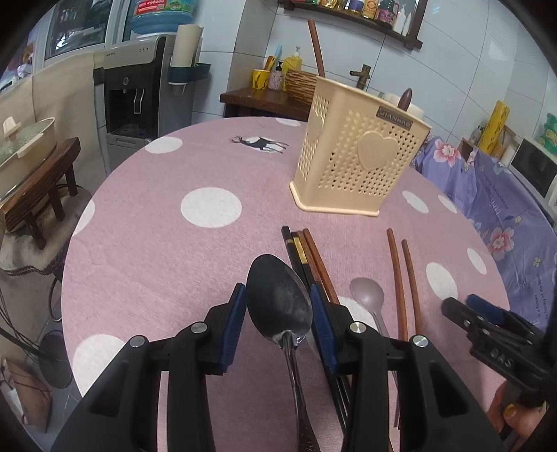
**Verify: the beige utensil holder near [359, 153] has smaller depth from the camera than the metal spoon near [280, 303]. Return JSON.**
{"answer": false}

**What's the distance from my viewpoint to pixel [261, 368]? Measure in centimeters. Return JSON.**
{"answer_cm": 12.9}

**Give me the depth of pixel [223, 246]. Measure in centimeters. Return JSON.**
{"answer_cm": 19.8}

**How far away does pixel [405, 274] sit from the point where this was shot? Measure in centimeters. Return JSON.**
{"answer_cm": 22.3}

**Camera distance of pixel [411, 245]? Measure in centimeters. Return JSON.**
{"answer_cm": 26.4}

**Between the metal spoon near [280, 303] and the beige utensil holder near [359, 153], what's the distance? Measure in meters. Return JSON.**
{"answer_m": 0.181}

